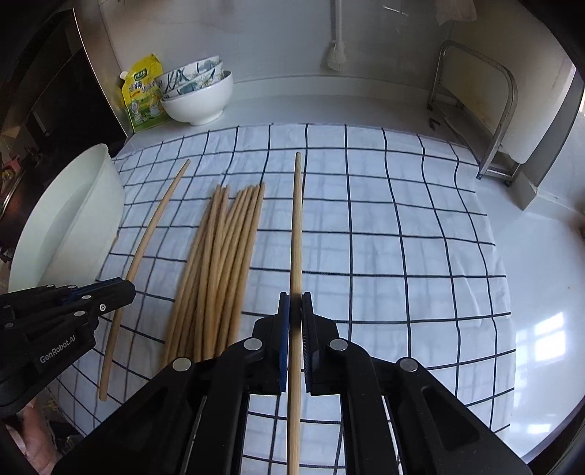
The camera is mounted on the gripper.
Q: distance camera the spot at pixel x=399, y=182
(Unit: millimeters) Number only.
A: 221
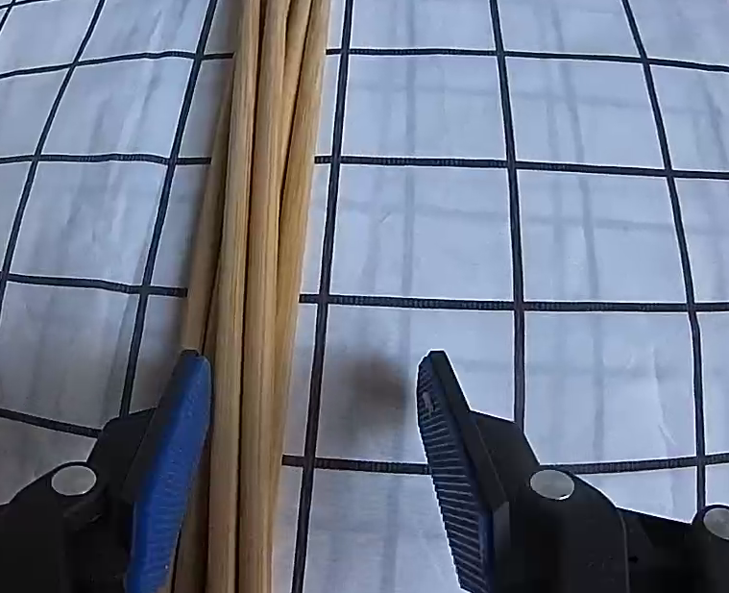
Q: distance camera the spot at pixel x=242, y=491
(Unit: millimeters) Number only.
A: 122
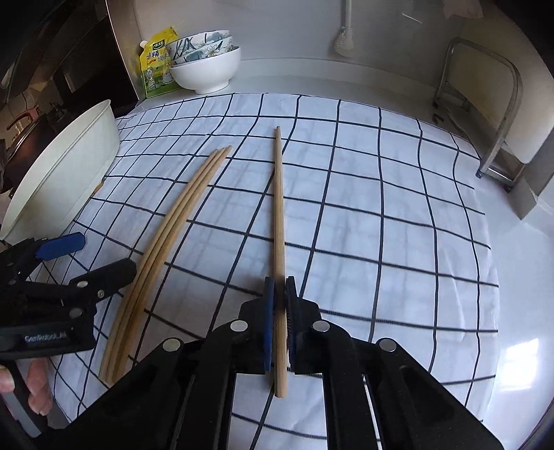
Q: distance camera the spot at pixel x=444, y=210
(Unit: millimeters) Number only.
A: 145
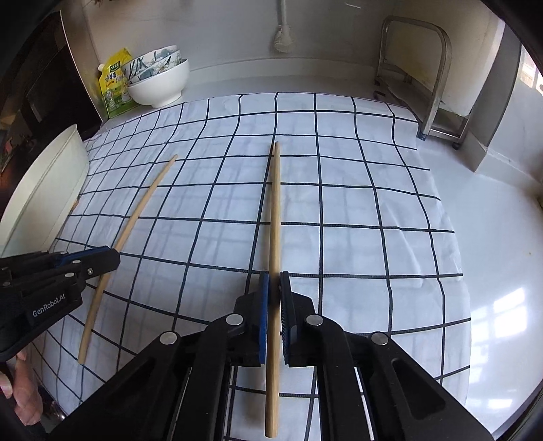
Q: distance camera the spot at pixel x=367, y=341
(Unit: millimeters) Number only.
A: 65
